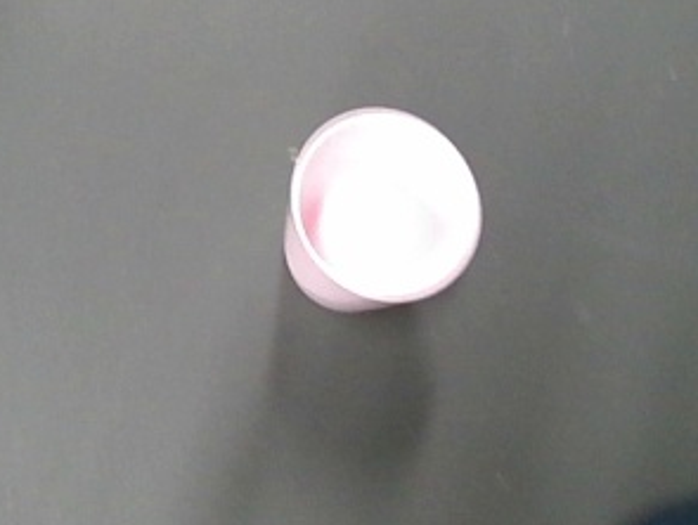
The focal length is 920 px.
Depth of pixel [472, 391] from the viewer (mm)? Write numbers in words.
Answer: Four hundred thirty-one millimetres
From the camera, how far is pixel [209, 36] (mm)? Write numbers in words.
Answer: Four hundred forty-one millimetres
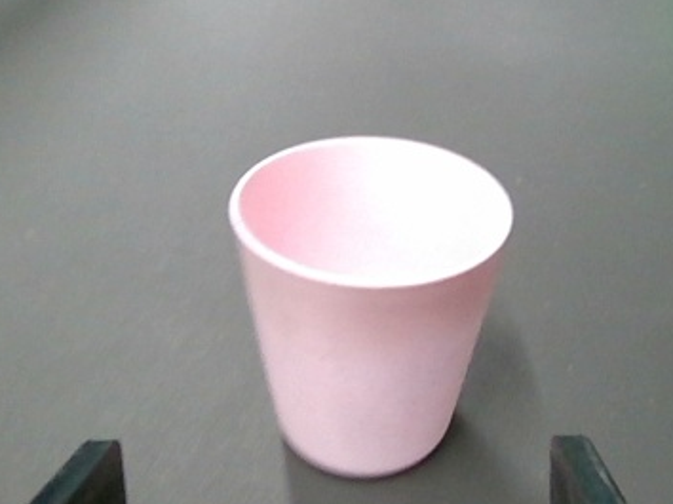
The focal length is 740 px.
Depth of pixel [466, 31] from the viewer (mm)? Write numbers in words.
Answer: Five hundred seventy-eight millimetres
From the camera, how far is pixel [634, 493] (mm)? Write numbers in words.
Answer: Two hundred sixteen millimetres
